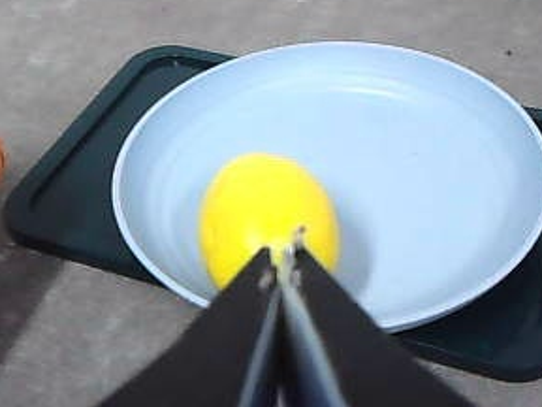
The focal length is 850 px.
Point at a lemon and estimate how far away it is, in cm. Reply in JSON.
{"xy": [260, 202], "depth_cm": 33.2}
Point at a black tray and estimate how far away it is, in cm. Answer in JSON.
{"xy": [512, 334], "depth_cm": 34.1}
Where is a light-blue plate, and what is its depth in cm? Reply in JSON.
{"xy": [431, 164], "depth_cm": 41.3}
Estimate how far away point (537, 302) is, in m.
0.353
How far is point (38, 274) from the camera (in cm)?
39.3
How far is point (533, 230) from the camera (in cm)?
34.7
